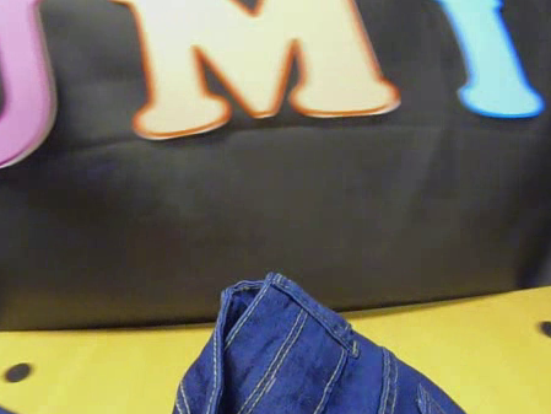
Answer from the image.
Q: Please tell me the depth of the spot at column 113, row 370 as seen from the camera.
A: Depth: 17.2 inches.
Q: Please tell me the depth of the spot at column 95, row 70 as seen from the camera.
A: Depth: 16.0 inches.
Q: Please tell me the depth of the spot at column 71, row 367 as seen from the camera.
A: Depth: 17.0 inches.
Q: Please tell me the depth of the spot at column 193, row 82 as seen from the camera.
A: Depth: 17.5 inches.
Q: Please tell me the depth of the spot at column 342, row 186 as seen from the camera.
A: Depth: 21.3 inches.
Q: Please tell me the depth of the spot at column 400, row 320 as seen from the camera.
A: Depth: 23.6 inches.
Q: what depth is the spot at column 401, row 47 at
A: Its depth is about 19.3 inches.
